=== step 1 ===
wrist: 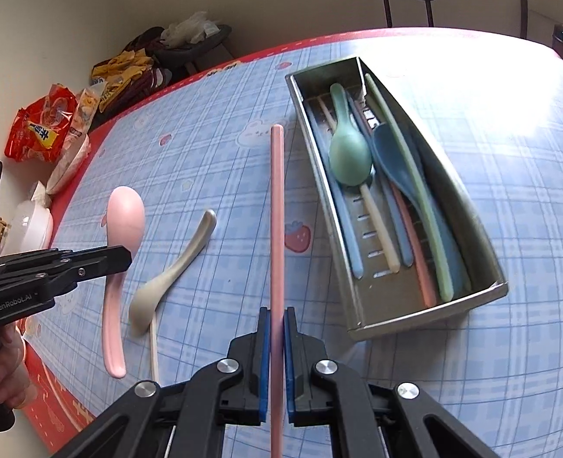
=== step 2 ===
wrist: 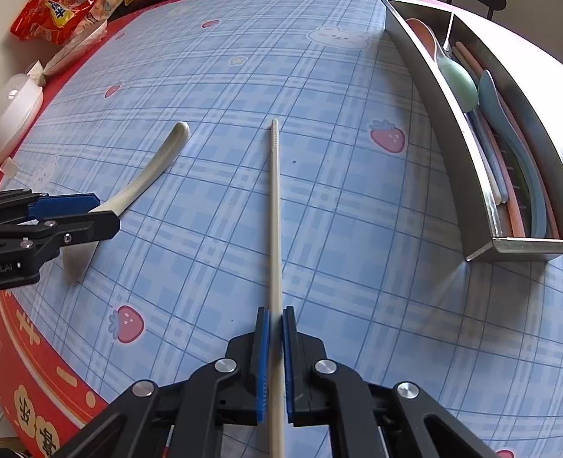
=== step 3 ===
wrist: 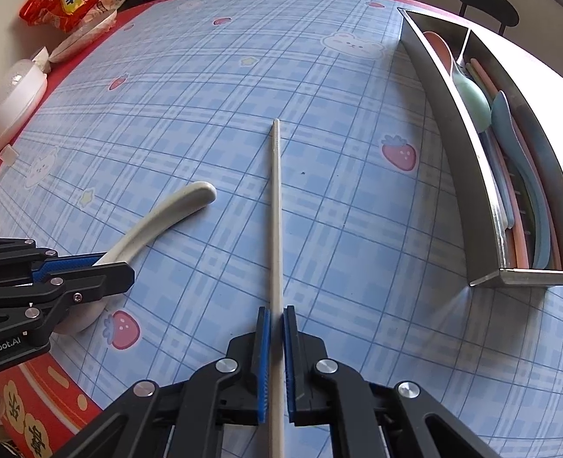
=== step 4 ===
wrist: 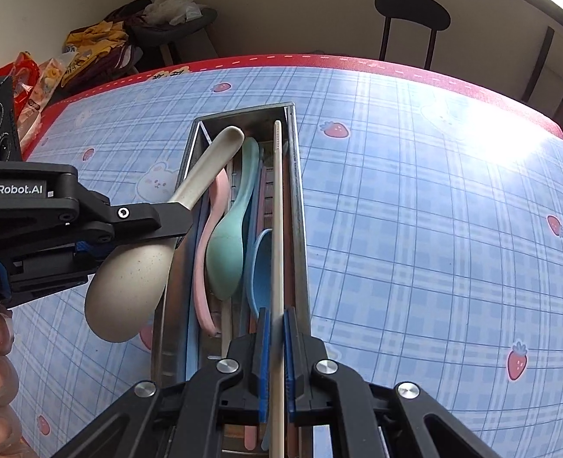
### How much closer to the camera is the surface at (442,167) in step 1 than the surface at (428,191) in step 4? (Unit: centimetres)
5.4 centimetres

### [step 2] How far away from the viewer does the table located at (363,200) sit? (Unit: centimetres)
15.0 centimetres

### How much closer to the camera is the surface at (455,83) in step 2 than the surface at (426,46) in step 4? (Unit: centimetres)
58.6 centimetres

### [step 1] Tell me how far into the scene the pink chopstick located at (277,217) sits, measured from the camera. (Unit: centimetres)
14.0 centimetres

